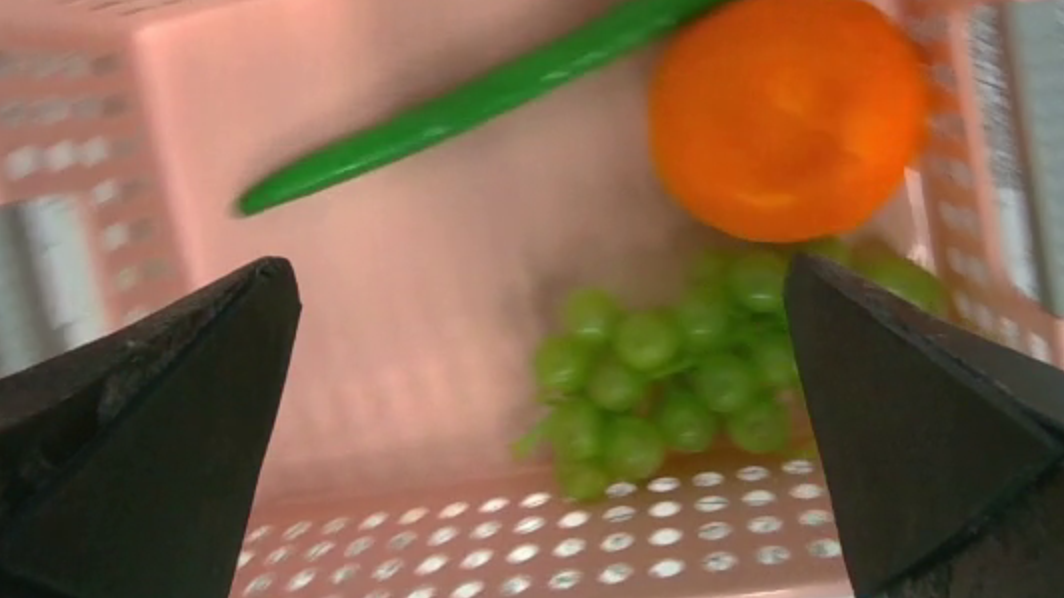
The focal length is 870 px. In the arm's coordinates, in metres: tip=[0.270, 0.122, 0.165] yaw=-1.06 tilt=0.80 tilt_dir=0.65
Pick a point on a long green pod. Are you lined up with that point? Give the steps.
Long green pod: pixel (509, 93)
Spot straight below the gripper: (609, 187)
Error right in the image ≈ -0.032 m
Error up in the image ≈ 0.033 m
Image right, in the arm's axes = (cos(yaw), sin(yaw)) = (cos(-1.06), sin(-1.06)) = (0.489, -0.872)
Image up, in the arm's axes = (-sin(yaw), cos(yaw)) = (0.872, 0.489)
Move = error right × image right + error up × image up = -0.032 × (0.489, -0.872) + 0.033 × (0.872, 0.489) = (0.013, 0.044) m
New position = tip + move = (0.270, 0.122) + (0.013, 0.044) = (0.283, 0.166) m
Length of the move = √(0.013² + 0.044²) = 0.046 m
Lined up (within 0.02 m)? 0.046 ≥ 0.02, so no
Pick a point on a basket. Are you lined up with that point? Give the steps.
Basket: pixel (389, 563)
Spot straight below the gripper: (609, 187)
Error right in the image ≈ -0.066 m
Error up in the image ≈ -0.116 m
Image right, in the arm's axes = (cos(yaw), sin(yaw)) = (cos(-1.06), sin(-1.06)) = (0.489, -0.872)
Image up, in the arm's axes = (-sin(yaw), cos(yaw)) = (0.872, 0.489)
Move = error right × image right + error up × image up = -0.066 × (0.489, -0.872) + (-0.116) × (0.872, 0.489) = (-0.133, 0.001) m
New position = tip + move = (0.270, 0.122) + (-0.133, 0.001) = (0.137, 0.123) m
Length of the move = √((-0.133)² + 0.001²) = 0.133 m
Lined up (within 0.02 m)? 0.133 ≥ 0.02, so no
